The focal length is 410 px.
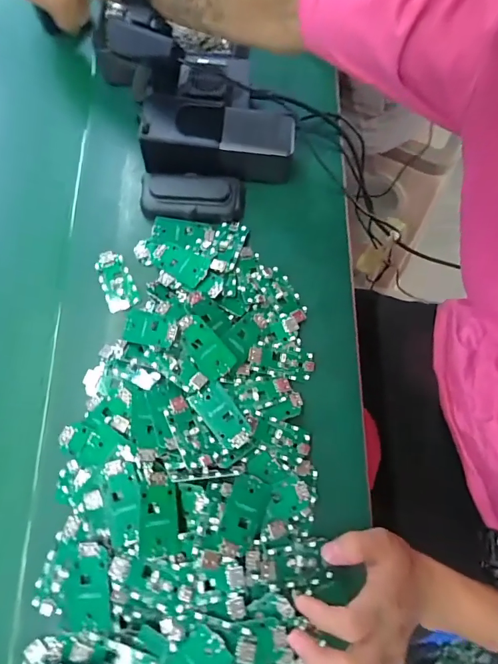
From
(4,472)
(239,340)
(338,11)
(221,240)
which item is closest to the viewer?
(338,11)

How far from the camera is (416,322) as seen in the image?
621 millimetres

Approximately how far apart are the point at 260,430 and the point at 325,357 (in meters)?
0.098

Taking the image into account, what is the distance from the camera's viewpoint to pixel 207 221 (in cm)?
44.3

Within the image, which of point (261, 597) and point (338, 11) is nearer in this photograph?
point (338, 11)

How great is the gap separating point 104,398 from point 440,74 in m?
0.357

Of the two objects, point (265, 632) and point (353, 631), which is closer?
point (353, 631)

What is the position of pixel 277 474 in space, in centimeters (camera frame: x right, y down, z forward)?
(2.5, 12.6, 36.3)

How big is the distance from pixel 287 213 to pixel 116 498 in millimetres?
328

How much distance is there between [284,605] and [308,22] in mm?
431

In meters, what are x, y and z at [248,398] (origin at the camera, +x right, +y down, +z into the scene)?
(0.000, 0.061, 0.380)

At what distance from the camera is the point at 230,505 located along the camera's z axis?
1.129ft

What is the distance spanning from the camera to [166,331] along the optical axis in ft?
1.231

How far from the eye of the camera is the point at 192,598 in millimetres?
317

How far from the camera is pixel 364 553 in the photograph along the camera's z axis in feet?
1.075

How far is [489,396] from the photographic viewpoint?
17.02 inches

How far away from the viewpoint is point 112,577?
31.6cm

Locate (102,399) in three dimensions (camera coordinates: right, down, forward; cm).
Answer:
(-13.4, 6.2, 38.0)

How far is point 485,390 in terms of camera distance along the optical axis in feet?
1.439

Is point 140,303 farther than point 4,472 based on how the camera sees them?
No

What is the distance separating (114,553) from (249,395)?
167mm

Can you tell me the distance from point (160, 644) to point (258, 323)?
0.272 meters

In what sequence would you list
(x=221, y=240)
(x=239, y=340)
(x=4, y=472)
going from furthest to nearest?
(x=4, y=472) → (x=221, y=240) → (x=239, y=340)
